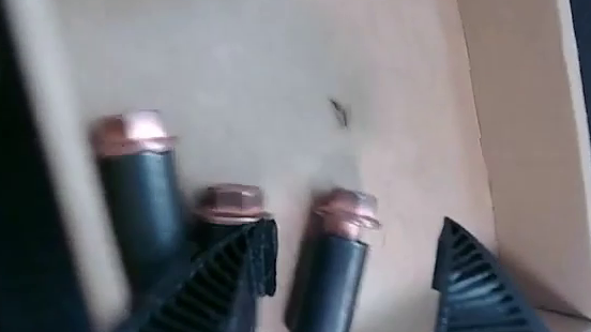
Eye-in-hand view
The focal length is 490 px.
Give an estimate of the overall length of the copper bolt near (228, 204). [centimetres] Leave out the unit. 2.0
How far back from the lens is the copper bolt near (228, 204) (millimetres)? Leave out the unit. 135
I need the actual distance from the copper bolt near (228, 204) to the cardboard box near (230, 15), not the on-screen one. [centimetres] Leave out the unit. 6.0
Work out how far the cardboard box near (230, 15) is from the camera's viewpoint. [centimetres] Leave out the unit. 15.2
